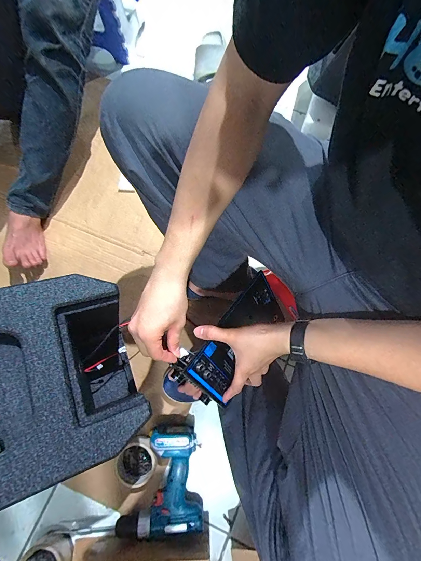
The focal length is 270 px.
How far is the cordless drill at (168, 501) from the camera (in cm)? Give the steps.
Edges: (159, 426), (159, 538)
Actual span ≈ 24.7 cm
Apparent span = 538 − 426 = 112 px
Distance = focal length × actual span / apparent span = 270 × 24.7 / 112 = 59.5 cm
